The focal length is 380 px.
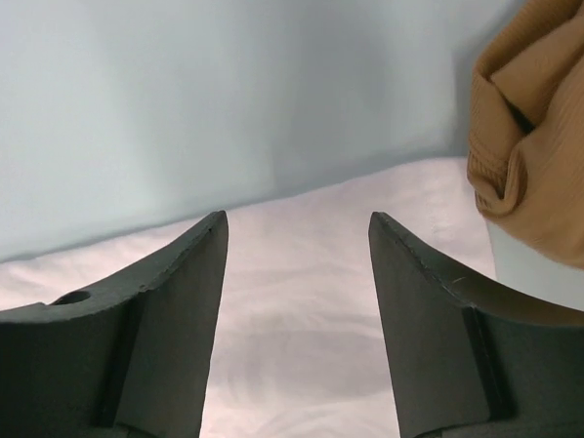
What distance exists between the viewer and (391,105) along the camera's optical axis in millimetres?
184

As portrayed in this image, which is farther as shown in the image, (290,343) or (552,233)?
(290,343)

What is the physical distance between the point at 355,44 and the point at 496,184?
0.09 m

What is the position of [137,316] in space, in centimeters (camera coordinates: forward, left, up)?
(7.0, 2.9, -1.8)

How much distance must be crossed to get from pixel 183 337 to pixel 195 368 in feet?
0.06

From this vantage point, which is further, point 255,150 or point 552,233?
point 255,150

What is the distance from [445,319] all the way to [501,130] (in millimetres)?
103

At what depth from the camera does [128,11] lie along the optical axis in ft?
0.69

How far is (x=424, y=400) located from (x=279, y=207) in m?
0.14

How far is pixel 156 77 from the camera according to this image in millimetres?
213

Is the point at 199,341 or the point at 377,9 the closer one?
the point at 199,341

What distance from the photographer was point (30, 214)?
262mm

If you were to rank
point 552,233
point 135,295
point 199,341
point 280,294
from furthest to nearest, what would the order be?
point 280,294
point 552,233
point 199,341
point 135,295

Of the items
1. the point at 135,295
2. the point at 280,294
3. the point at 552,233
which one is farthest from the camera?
the point at 280,294

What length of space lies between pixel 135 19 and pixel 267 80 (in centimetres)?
8.4

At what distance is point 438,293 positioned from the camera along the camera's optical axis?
0.08 metres

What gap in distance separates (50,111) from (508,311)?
272 millimetres

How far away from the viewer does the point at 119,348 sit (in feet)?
0.22

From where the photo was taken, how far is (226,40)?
0.20m

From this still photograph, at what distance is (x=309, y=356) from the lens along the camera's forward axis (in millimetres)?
225

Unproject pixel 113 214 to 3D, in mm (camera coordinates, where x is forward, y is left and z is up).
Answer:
(244, 115, 3)

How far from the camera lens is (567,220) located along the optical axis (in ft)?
0.43

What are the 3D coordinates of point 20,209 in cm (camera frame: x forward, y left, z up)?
(26.3, 18.9, 0.7)
